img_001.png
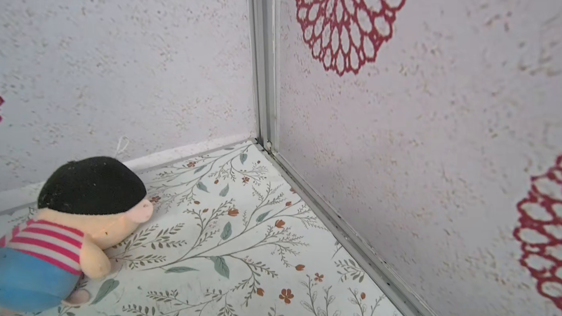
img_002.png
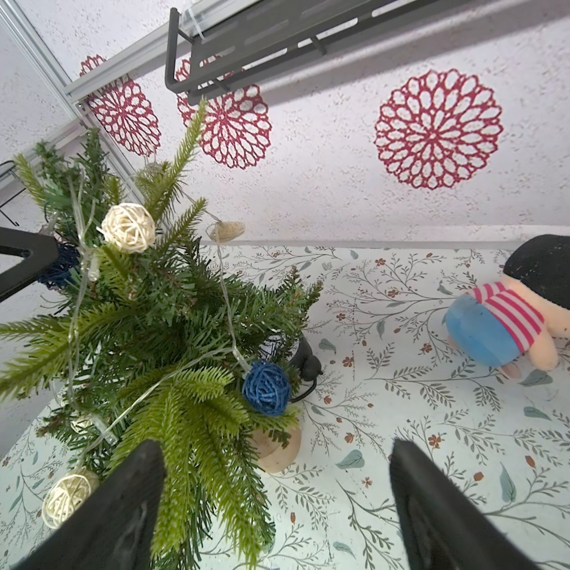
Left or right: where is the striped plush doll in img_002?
right

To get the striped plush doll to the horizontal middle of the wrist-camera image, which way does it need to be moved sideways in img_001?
right

